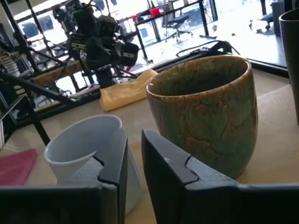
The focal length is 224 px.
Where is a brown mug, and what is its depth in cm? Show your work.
Position in the image: (206, 107)
Endpoints: (157, 126), (257, 113)
Apparent span = sqrt((257 - 157)^2 + (126 - 113)^2) = 101 px
Real span: about 8.9 cm
Distance from the camera = focal length * real span / apparent span = 224 * 8.9 / 101 = 19.7 cm
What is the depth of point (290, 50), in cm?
22.8
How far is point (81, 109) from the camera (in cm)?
72.4
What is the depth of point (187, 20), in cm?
404.8
